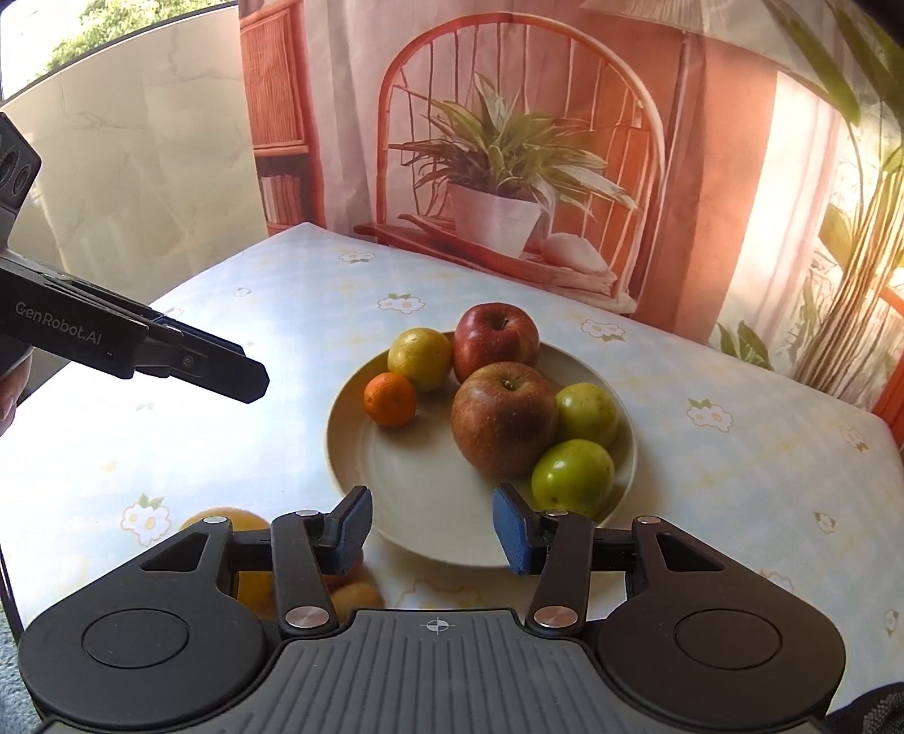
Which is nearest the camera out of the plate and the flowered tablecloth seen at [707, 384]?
the plate

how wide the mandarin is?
3.5 centimetres

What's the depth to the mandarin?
26.6 centimetres

